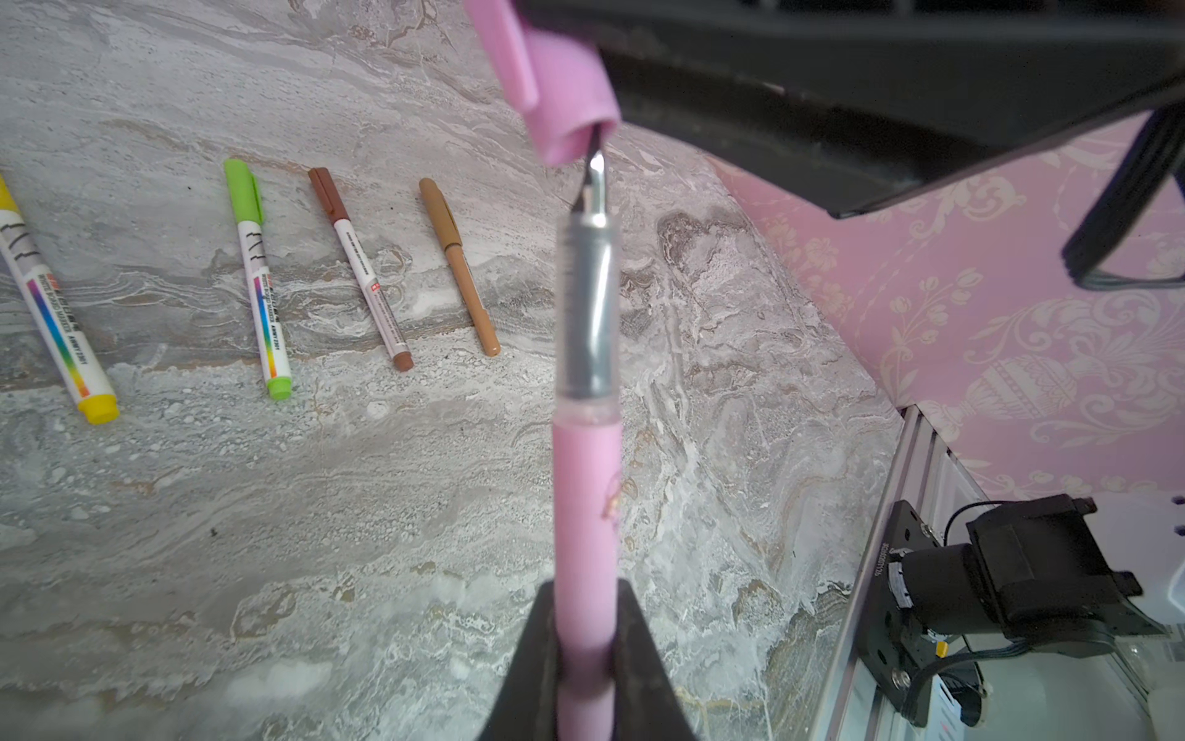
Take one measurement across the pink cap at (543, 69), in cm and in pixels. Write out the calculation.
True size ≈ 1.3 cm
Endpoints: (502, 88), (593, 47)
Size in the image = √((593 - 502)² + (88 - 47)²) = 100 px
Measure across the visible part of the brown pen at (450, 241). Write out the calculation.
True size ≈ 13.9 cm
Endpoints: (426, 178), (494, 355)
Size in the image = √((494 - 426)² + (355 - 178)²) = 190 px
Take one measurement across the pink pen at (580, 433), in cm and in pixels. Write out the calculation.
True size ≈ 1.1 cm
Endpoints: (552, 433), (621, 433)
Size in the image = 621 - 552 = 69 px
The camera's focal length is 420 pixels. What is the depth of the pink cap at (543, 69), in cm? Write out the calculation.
Depth = focal length · true size / size in the image = 420 · 1.3 / 100 = 5.5 cm
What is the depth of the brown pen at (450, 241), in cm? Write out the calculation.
Depth = focal length · true size / size in the image = 420 · 13.9 / 190 = 30.7 cm
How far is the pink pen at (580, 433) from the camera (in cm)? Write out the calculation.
Depth = focal length · true size / size in the image = 420 · 1.1 / 69 = 6.7 cm
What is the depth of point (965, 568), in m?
0.336
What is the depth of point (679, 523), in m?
0.298
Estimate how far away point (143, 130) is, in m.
0.234
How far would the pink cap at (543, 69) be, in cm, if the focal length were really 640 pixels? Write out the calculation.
Depth = focal length · true size / size in the image = 640 · 1.3 / 100 = 8.3 cm
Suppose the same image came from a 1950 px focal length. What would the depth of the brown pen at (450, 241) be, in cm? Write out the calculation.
Depth = focal length · true size / size in the image = 1950 · 13.9 / 190 = 142.7 cm
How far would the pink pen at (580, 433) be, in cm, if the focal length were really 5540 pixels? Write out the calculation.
Depth = focal length · true size / size in the image = 5540 · 1.1 / 69 = 88.3 cm
